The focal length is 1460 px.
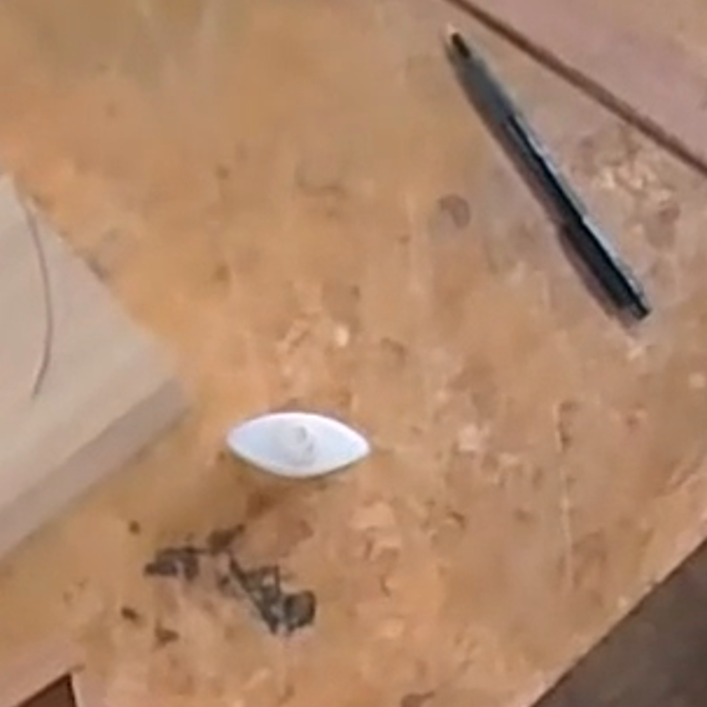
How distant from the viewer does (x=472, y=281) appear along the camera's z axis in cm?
59.1

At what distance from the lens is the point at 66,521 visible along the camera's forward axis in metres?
0.56

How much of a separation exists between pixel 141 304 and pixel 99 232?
0.03 m

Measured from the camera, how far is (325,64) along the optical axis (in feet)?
1.98

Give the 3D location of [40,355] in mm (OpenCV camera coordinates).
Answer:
(-107, 2, 518)

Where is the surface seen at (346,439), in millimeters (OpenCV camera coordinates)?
(-2, 30, 502)

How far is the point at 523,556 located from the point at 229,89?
0.716 feet

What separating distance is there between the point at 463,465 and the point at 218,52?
19.0 centimetres

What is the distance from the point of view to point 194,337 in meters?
0.58

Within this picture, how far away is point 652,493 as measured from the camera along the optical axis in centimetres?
58.0

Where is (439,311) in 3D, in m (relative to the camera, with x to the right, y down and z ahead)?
(0.035, -0.016, 0.588)

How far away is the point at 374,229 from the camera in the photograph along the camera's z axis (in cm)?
59.1

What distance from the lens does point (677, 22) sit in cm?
61.0

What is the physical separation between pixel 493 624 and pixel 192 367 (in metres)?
0.15

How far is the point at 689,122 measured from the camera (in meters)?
0.60

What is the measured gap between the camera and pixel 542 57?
0.60 meters

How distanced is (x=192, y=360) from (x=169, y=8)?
14.1cm

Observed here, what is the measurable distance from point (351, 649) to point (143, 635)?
0.08 metres
